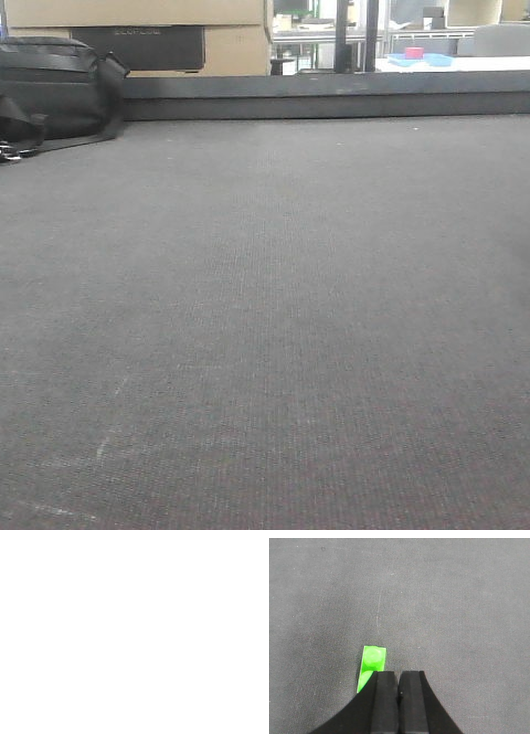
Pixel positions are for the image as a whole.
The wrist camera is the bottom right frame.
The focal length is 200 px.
### Estimate the real-world distance between point <449, 716> and the green block at <372, 660>.
18.4 cm

### Is the distance from the camera to the green block at <372, 660> smaller than the distance from the camera to point <514, 587>? True or false?
true

### Out of point <509, 667> and point <449, 716>, which is closer in?
point <449, 716>

### Estimate how far from the lens point <364, 689> is.
9.5 cm

### depth from camera for point <427, 710>
8.0 cm

### Straight-line distance, point <471, 574> to point <509, 667>?
16.7 cm

### How far away from the viewer does point <471, 574> sit?
35.5 cm

### Taking depth into account, what's the distance between point <427, 710> and point <364, 689>?
3.1 cm

